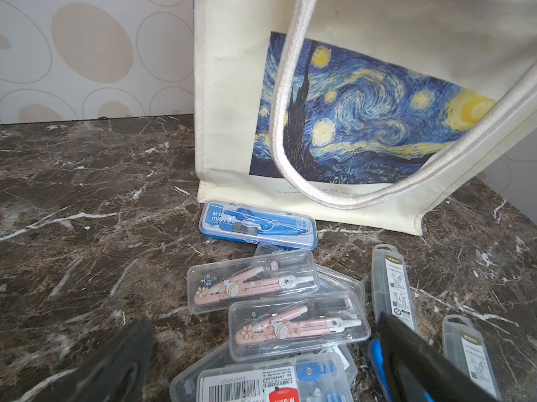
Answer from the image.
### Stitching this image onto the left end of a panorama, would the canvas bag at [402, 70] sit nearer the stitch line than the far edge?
yes

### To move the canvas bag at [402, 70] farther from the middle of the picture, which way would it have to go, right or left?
right

